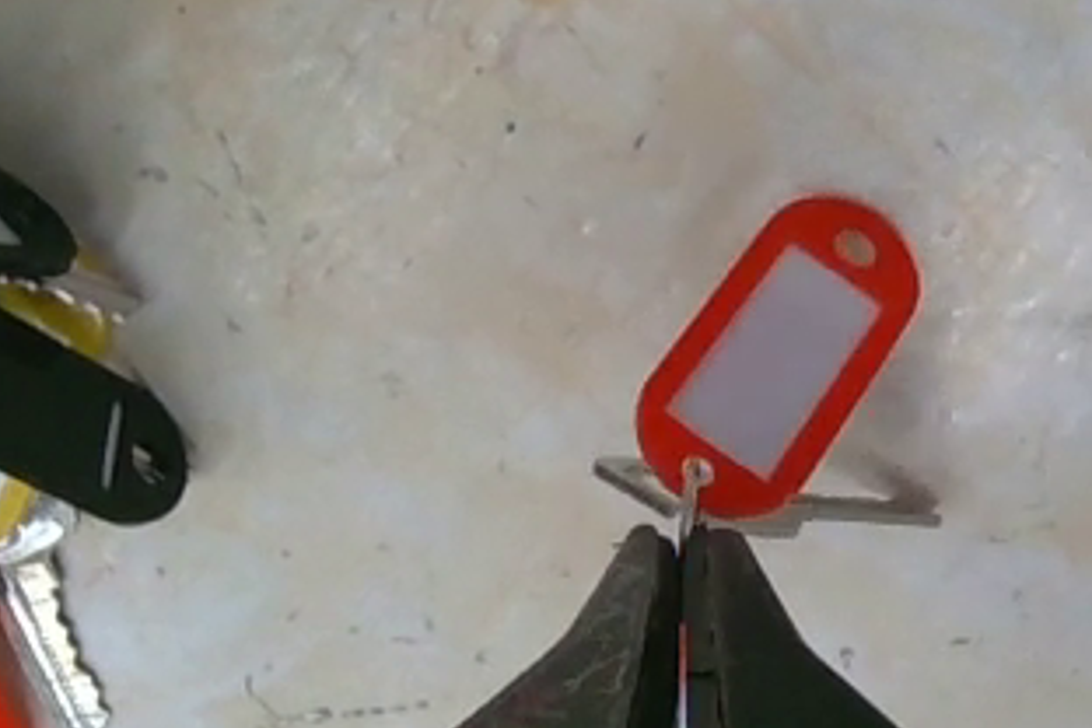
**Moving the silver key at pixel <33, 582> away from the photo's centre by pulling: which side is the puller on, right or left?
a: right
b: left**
b: left

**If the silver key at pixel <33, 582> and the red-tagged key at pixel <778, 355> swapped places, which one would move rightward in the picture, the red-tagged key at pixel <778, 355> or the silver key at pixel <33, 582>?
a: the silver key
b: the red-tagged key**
a: the silver key

